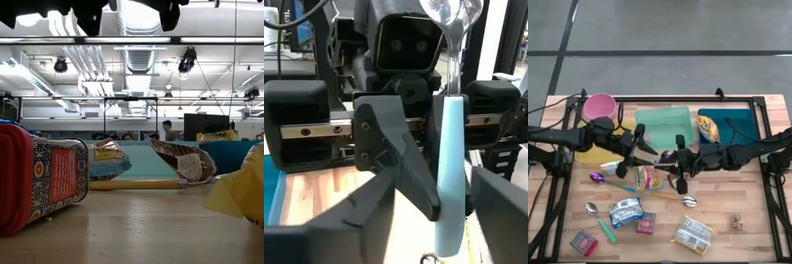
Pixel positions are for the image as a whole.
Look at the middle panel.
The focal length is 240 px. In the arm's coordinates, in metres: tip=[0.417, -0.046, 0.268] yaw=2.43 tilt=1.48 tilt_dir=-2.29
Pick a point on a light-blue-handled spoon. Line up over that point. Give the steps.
Light-blue-handled spoon: pixel (450, 146)
Spot straight below the gripper: (433, 193)
Gap right in the picture ~ 0.006 m
Gap up in the picture ~ 0.004 m
Picture right, in the arm's axes = (cos(yaw), sin(yaw)) = (cos(2.43), sin(2.43)) = (-0.757, 0.653)
Picture up, in the arm's axes = (-sin(yaw), cos(yaw)) = (-0.653, -0.757)
Move = gap right * picture right + gap up * picture up = 0.006 * (-0.757, 0.653) + 0.004 * (-0.653, -0.757) = (-0.007, 0.001) m
Goal = tip + move = (0.417, -0.046) + (-0.007, 0.001) = (0.410, -0.045) m
Distance to move = sqrt((-0.007)**2 + 0.001**2) = 0.007 m
Lined up already (within 0.02 m)? 0.007 < 0.02, so yes
